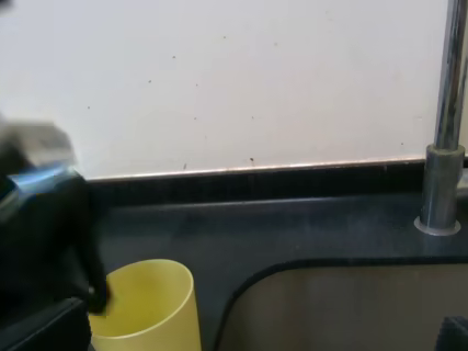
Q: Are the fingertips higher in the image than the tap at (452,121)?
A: No
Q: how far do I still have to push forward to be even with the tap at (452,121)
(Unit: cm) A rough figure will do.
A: Around 28 cm
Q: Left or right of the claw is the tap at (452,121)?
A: Right
